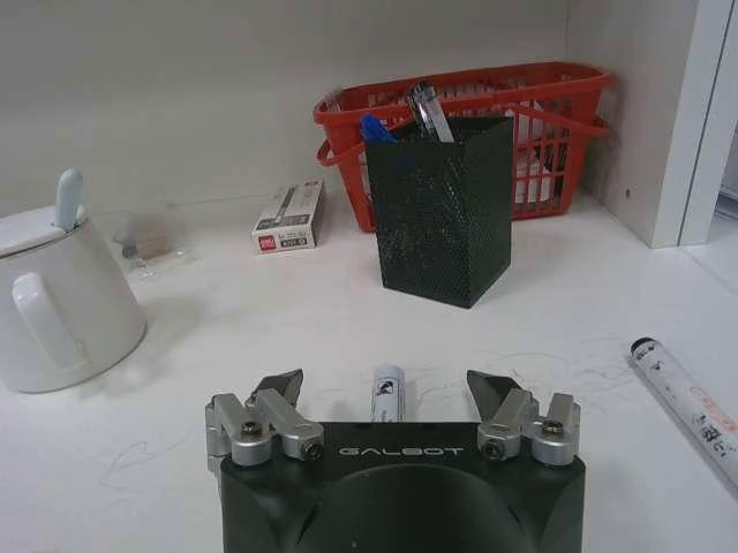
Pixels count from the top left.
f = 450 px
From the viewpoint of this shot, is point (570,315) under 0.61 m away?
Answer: Yes.
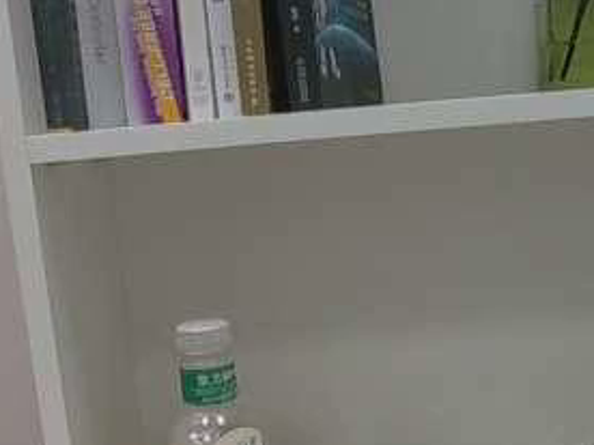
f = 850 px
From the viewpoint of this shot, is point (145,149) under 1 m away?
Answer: Yes.
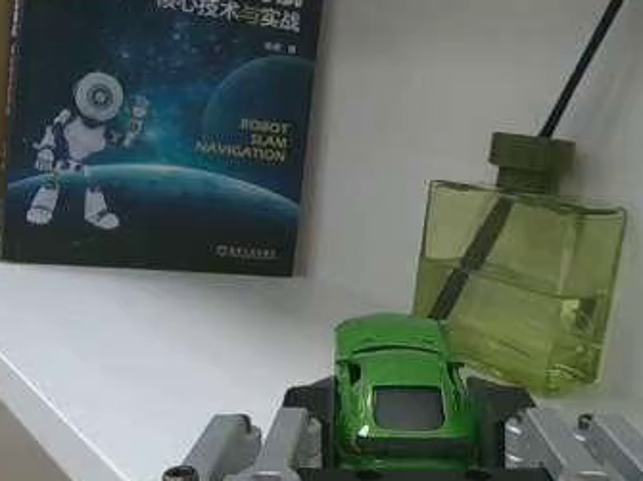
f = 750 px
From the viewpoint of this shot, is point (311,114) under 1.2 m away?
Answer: Yes.
